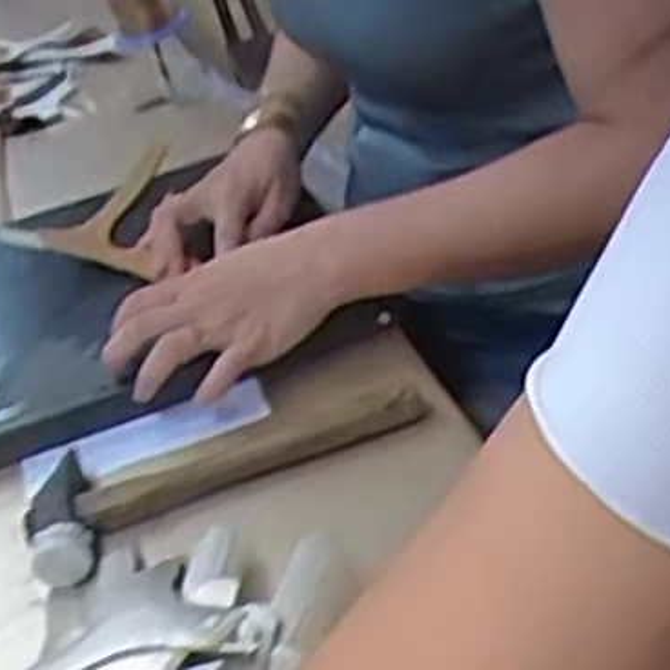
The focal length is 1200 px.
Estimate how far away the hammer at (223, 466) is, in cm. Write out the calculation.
Opposite edges: (31, 566), (408, 387)
Actual size across the line of sight ≈ 22.8 cm
Size in the image = √((408 − 31)² + (566 − 387)²) = 417 px
Depth = focal length × actual size ÷ size in the image = 1200 × 22.8 ÷ 417 = 65.6 cm
